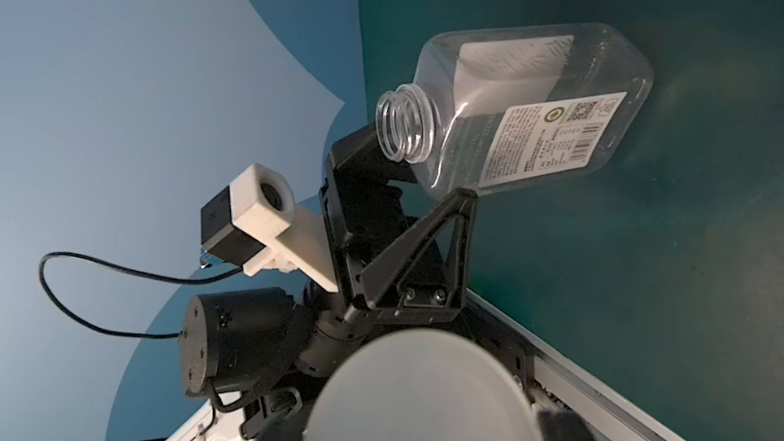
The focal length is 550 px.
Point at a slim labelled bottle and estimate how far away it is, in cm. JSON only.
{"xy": [516, 111], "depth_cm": 30.0}
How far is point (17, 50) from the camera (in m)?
0.643
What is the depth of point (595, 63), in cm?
32.5
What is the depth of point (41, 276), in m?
0.652
